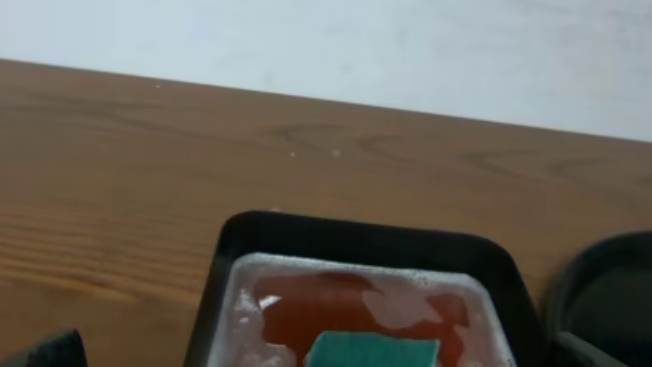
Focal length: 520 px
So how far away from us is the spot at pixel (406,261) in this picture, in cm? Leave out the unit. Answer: 35.1
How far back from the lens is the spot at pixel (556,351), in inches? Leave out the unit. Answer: 3.6
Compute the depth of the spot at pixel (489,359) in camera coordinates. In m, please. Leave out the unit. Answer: 0.301
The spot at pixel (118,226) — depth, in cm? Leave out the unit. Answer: 36.9
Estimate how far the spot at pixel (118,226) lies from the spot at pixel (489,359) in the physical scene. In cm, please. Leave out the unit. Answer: 26.4
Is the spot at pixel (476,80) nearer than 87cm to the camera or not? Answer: Yes
